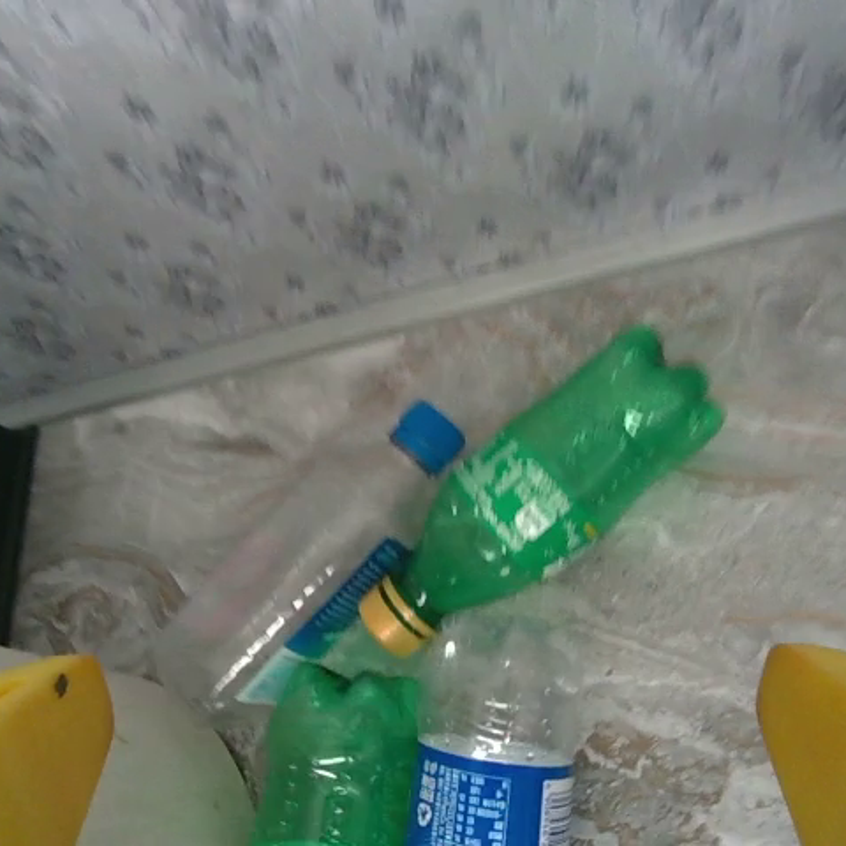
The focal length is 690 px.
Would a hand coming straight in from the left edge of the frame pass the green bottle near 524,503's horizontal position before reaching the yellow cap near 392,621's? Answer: no
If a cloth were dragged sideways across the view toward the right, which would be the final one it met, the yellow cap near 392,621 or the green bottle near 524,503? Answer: the green bottle
